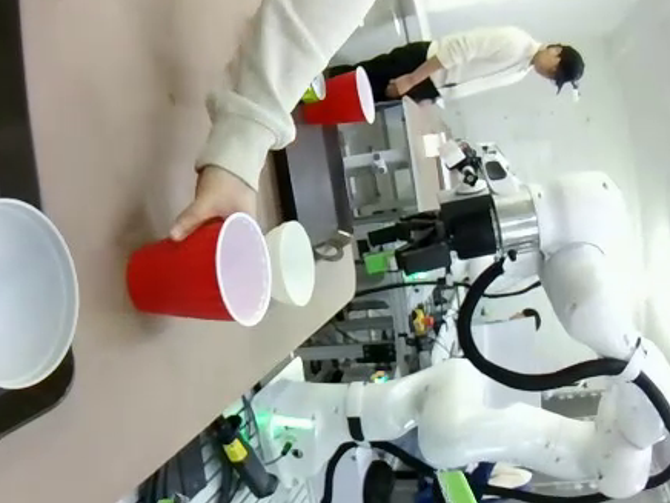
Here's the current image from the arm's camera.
Camera-to-surface at column 65, row 302 range in cm? Round it.
Answer:
I'd say 37 cm.
The surface at column 530, row 223 or the surface at column 112, row 405: which one is farther away from the camera?
Answer:
The surface at column 530, row 223, I'd say.
Camera distance of the surface at column 145, row 289 in cm? Round it.
Answer:
The depth is 51 cm.
